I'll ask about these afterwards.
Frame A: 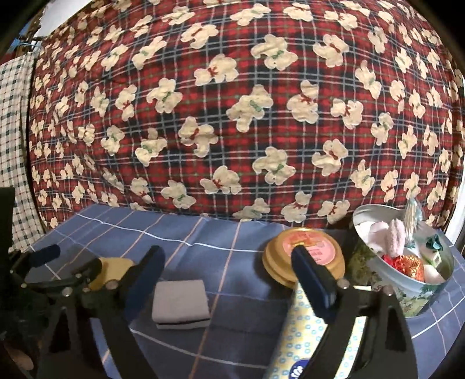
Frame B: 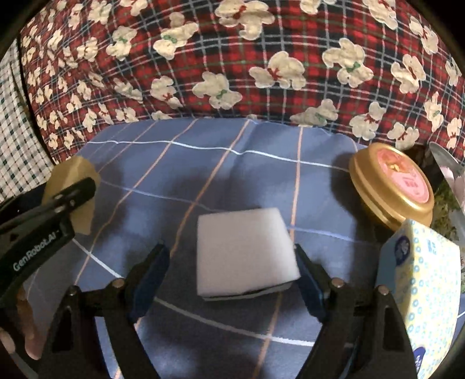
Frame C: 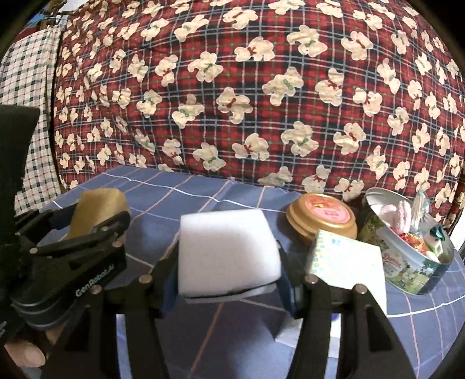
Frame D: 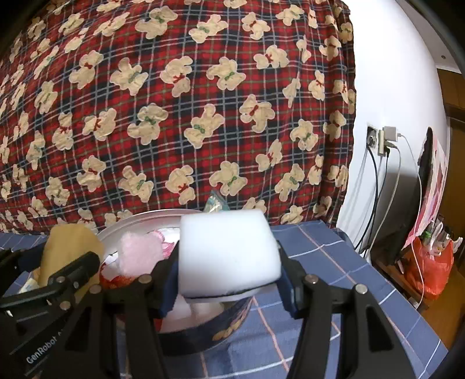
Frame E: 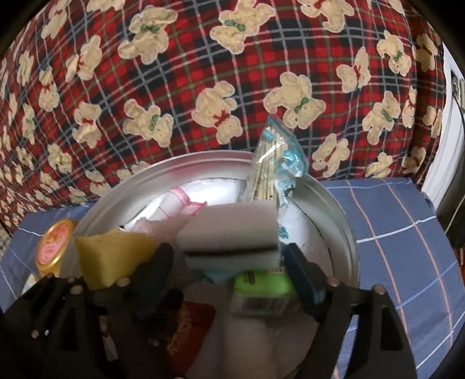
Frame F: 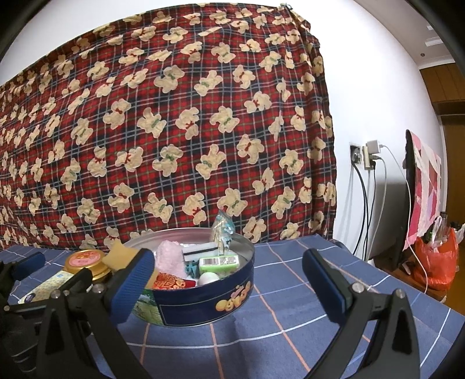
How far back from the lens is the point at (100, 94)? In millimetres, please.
317 mm.
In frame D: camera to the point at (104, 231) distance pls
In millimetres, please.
252 mm.
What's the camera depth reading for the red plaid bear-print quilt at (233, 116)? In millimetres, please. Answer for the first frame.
277 mm.
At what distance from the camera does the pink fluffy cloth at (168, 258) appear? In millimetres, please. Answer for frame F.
290 mm.
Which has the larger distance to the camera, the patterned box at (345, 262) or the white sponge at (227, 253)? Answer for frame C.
The patterned box.
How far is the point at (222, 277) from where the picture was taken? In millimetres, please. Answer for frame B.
91 mm.
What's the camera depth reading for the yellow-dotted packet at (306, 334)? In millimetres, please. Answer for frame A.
101 mm.
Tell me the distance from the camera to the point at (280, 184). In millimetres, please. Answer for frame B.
176 mm.
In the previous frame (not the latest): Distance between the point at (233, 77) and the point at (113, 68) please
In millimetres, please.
148 mm.
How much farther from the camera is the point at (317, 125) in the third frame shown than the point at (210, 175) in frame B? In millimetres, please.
102 mm.
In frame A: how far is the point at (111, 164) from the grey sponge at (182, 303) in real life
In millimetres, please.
358 mm.
